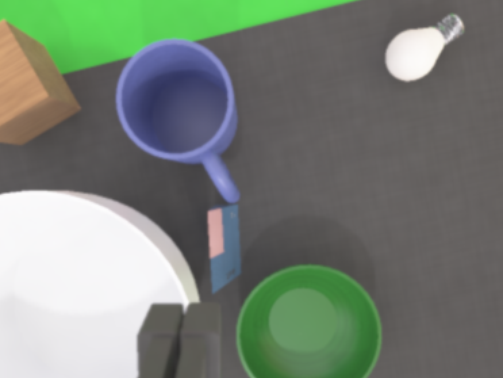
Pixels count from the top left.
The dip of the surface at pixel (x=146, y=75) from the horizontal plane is 90°.
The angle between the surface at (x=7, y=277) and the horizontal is 64°.
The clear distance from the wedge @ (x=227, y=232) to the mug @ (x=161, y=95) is 0.8 centimeters.
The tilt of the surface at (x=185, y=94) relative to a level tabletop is 0°.
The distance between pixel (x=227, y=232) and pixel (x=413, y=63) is 17.7 centimeters.
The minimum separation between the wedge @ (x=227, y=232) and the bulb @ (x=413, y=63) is 15.1 centimeters.
